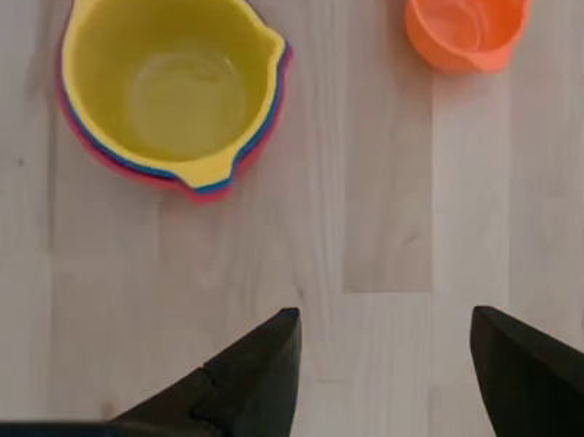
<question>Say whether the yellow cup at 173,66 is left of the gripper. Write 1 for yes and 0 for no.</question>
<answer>1</answer>
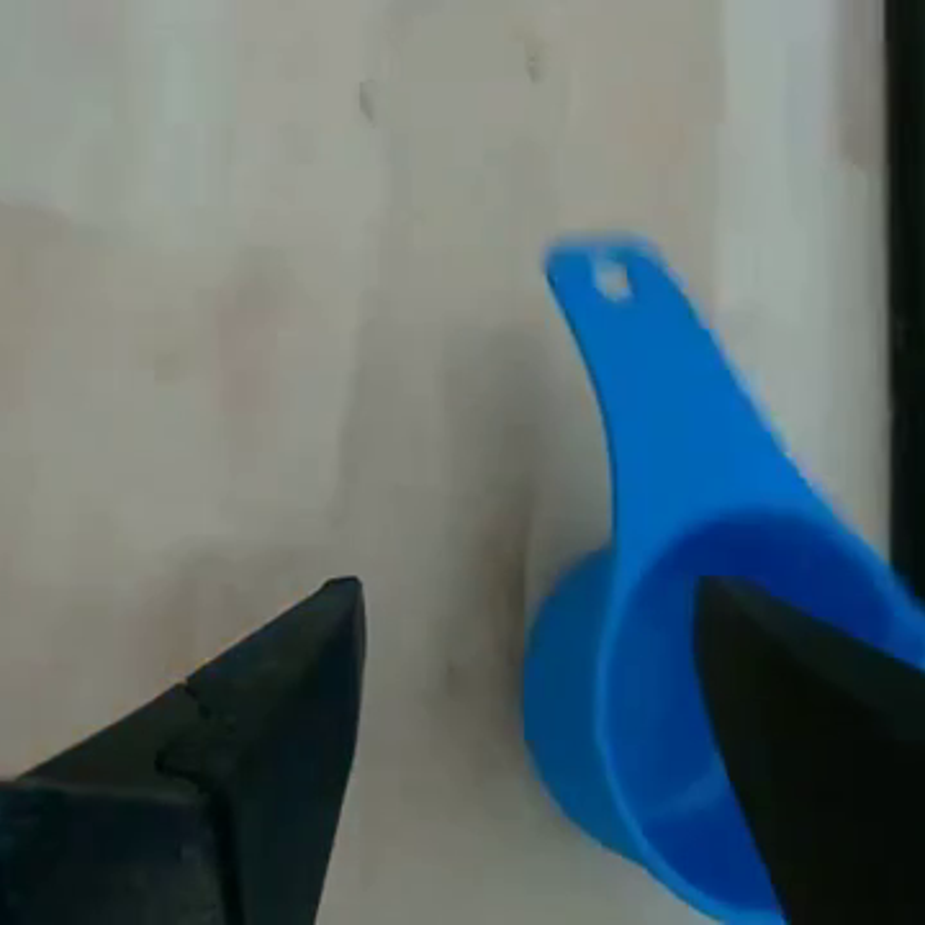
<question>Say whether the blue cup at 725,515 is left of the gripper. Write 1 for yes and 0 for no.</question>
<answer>0</answer>
